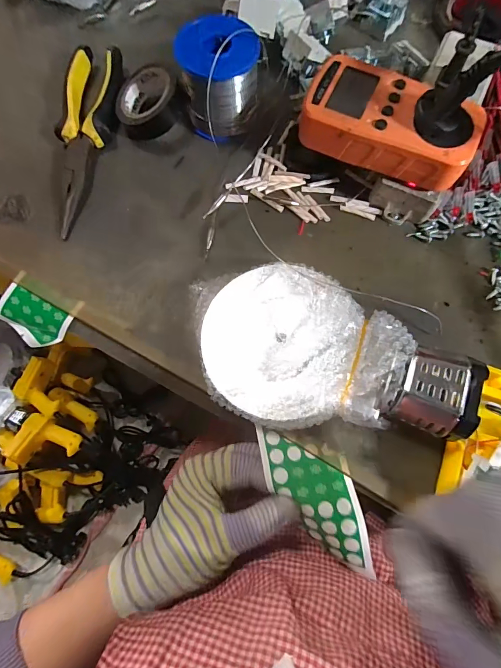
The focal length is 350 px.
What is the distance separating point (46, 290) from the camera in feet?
0.931

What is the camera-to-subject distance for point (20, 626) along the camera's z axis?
23.8 cm

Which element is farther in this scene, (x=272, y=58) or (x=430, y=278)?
(x=272, y=58)

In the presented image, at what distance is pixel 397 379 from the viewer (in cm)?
22.7

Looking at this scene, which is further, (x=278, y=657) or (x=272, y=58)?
(x=272, y=58)

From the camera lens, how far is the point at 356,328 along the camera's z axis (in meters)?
0.251

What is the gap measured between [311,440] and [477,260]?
0.209 m

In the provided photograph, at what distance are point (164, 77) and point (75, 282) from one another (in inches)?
7.46

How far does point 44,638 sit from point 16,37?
0.521m

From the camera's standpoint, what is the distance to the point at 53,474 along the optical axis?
883mm

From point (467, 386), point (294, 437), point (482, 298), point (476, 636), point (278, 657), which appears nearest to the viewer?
point (476, 636)

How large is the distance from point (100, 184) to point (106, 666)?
329 millimetres

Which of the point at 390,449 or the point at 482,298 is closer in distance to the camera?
the point at 390,449

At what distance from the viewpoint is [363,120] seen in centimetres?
25.0

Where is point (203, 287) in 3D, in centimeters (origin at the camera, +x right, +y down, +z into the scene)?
(-3.7, -3.7, 27.5)

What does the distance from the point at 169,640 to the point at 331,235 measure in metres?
0.294

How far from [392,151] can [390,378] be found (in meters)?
0.165

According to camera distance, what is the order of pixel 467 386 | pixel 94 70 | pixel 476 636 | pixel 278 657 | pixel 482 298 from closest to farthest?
pixel 476 636, pixel 278 657, pixel 467 386, pixel 482 298, pixel 94 70

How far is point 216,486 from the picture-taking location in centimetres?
24.4

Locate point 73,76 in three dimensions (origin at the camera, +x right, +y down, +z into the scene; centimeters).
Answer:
(-16.2, -23.5, 31.7)

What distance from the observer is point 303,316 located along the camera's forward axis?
0.847 ft

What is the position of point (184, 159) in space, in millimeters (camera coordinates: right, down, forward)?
(-60, -159, 317)

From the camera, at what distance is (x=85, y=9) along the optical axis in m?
0.355
